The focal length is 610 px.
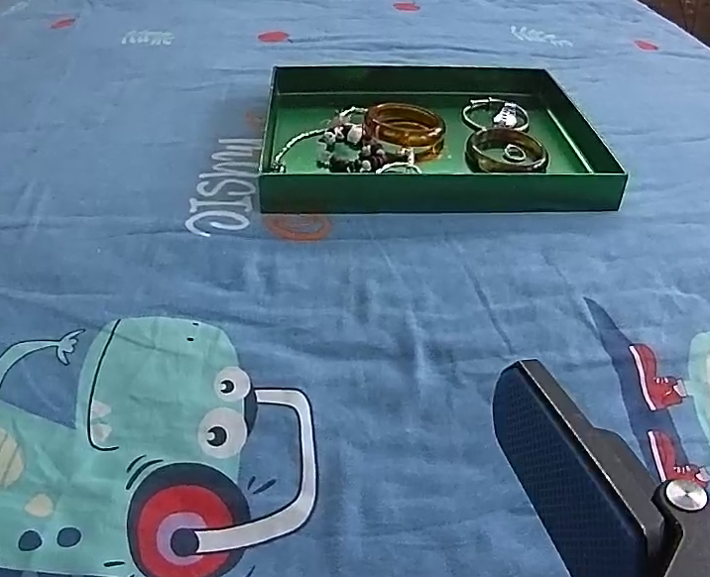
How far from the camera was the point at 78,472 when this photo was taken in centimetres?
30.2

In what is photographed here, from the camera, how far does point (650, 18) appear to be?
94.0 cm

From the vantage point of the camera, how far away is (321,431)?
334 mm

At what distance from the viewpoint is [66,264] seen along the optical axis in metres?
0.41

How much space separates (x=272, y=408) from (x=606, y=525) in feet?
0.91

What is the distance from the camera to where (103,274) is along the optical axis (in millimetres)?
408

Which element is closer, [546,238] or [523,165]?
[546,238]

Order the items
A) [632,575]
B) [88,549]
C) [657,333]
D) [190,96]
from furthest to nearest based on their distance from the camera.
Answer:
[190,96], [657,333], [88,549], [632,575]

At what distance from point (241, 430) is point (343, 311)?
0.348 feet

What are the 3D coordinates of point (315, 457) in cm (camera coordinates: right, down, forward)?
(-1.8, 9.2, 32.3)

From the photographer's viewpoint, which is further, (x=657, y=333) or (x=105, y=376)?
(x=657, y=333)

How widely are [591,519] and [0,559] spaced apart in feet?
0.96

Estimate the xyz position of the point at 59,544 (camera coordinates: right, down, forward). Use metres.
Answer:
(-0.142, 0.139, 0.269)

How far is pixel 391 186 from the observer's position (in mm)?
454

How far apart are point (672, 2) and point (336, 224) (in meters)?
1.70

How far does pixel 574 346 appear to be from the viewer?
14.64 inches

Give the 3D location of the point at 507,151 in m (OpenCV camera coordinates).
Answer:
(0.142, -0.120, 0.539)

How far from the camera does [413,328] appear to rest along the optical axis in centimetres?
38.4

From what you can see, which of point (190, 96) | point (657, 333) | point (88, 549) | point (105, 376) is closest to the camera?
point (88, 549)

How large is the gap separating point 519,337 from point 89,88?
1.829 ft

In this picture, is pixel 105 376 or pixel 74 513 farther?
pixel 105 376

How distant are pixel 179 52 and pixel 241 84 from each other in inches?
5.82

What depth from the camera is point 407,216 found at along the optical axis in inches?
18.33
